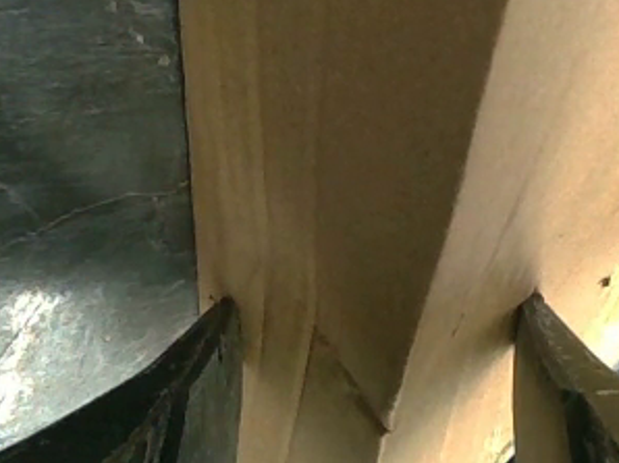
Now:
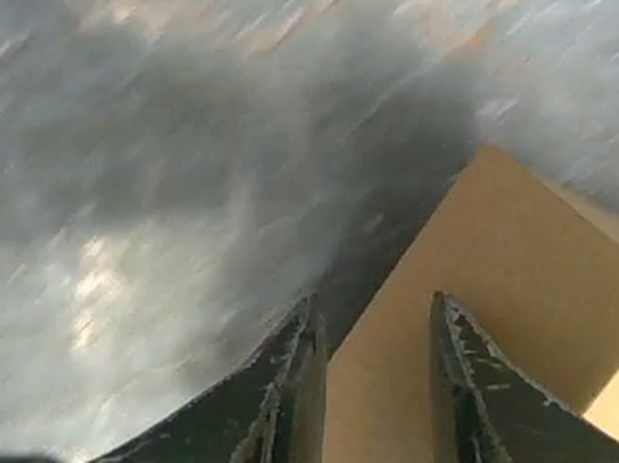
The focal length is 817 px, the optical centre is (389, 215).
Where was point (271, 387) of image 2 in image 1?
on the gripper
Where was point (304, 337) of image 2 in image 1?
on the gripper
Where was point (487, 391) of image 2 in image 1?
on the gripper
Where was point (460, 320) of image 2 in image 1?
on the gripper
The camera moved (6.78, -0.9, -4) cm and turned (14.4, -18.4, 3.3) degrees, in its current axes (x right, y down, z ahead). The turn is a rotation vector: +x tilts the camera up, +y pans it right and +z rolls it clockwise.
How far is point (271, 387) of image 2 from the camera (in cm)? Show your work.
In image 1: it moves with the camera, so can't triangulate
Depth ≈ 10.0 cm
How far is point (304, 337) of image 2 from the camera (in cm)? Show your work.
In image 1: it moves with the camera, so can't triangulate
Depth ≈ 12.3 cm
